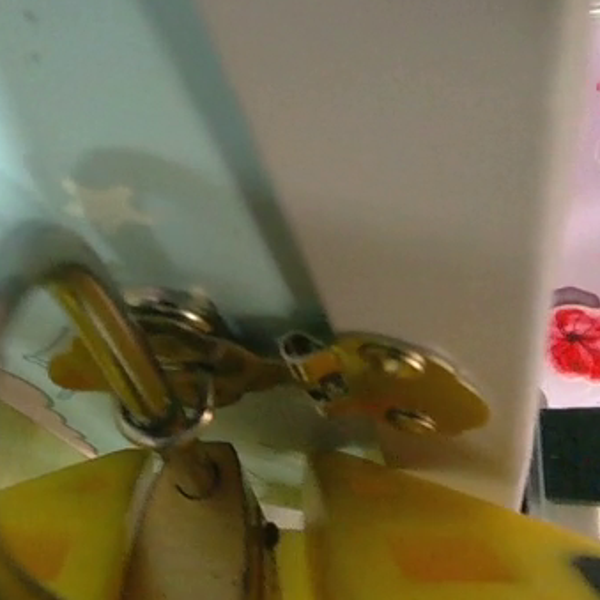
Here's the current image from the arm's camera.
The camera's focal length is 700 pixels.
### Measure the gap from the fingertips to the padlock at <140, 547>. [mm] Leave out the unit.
20

